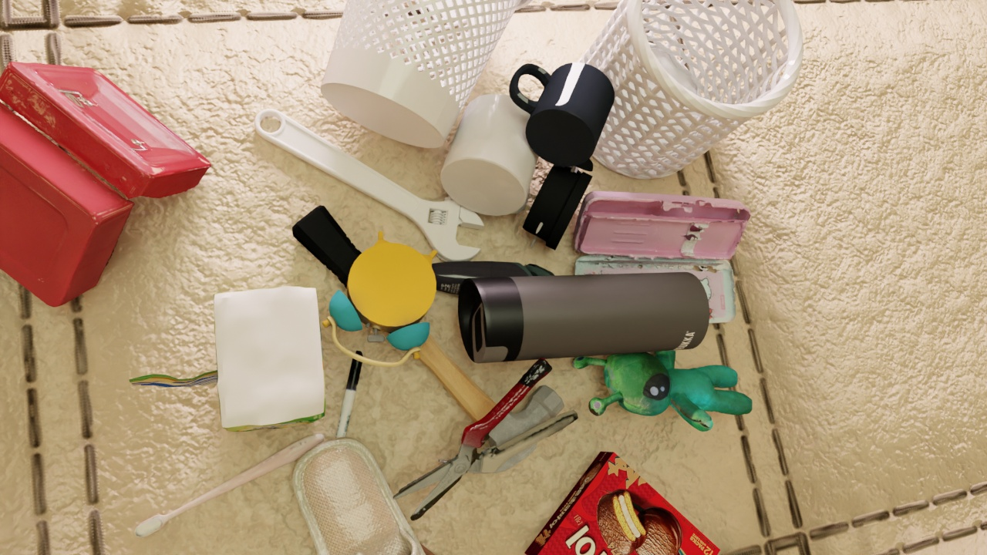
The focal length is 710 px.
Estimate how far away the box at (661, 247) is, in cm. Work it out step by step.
Opposite edges: (573, 238), (741, 238)
Physical size across the view ≈ 19.0 cm
Size in the image = 741 - 573 = 168 px
Distance = focal length · physical size / size in the image = 710 · 19.0 / 168 = 80.3 cm
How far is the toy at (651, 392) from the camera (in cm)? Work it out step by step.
Opposite edges: (575, 368), (743, 394)
Physical size across the view ≈ 18.3 cm
Size in the image = √((743 - 575)² + (394 - 368)²) = 170 px
Distance = focal length · physical size / size in the image = 710 · 18.3 / 170 = 76.4 cm
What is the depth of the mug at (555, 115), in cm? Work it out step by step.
Opposite edges: (510, 97), (615, 97)
Physical size across the view ≈ 10.5 cm
Size in the image = 615 - 510 = 105 px
Distance = focal length · physical size / size in the image = 710 · 10.5 / 105 = 71.0 cm
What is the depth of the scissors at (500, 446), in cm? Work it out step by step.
Opposite edges: (413, 520), (552, 390)
Physical size across the view ≈ 18.3 cm
Size in the image = √((552 - 413)² + (520 - 390)²) = 190 px
Distance = focal length · physical size / size in the image = 710 · 18.3 / 190 = 68.4 cm
